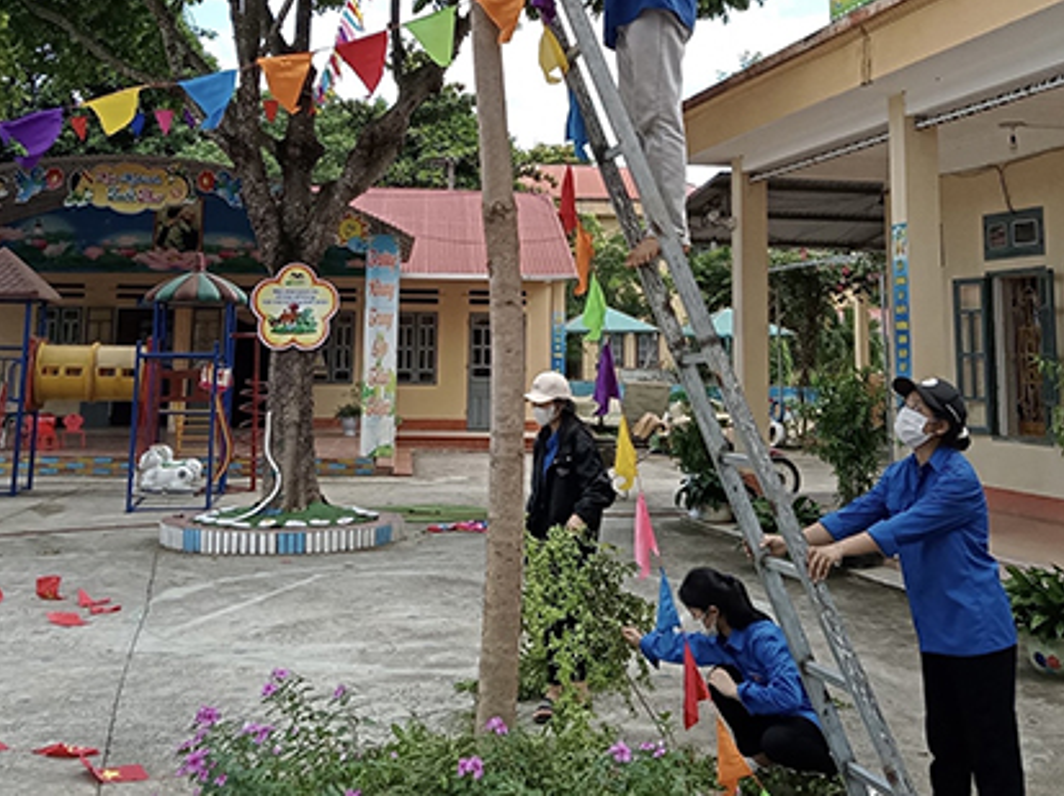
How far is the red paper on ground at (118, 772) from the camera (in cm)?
399.9
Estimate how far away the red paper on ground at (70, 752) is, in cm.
420.3
